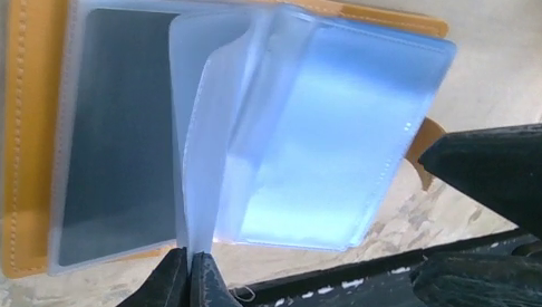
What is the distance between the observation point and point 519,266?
0.347 ft

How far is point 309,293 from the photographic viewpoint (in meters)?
0.276

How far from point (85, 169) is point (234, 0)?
0.069 m

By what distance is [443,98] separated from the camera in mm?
239

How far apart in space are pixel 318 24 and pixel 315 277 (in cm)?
16.8

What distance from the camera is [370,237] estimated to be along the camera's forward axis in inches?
11.08

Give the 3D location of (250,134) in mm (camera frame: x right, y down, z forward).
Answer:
(-8, -6, 168)

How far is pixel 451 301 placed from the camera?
0.112 m

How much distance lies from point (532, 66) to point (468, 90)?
4.7cm

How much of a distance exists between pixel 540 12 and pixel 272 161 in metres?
0.156

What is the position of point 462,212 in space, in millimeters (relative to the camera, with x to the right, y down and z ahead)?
(126, 40, 332)

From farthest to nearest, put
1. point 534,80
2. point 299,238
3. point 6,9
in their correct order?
1. point 534,80
2. point 299,238
3. point 6,9

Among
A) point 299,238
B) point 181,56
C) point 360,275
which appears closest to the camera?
point 181,56

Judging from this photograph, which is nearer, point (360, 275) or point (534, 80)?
point (534, 80)

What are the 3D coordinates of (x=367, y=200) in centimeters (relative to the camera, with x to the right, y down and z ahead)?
(3.9, 2.0, 20.5)

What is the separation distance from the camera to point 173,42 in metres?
0.137

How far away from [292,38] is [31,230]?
0.105 meters

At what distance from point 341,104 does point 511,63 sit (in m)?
0.126

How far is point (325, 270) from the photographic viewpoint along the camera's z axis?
28.1 cm

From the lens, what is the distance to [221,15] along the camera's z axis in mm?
140

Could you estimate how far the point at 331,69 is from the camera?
0.542 ft

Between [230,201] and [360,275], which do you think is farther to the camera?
[360,275]

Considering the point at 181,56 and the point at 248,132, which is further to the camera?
the point at 248,132
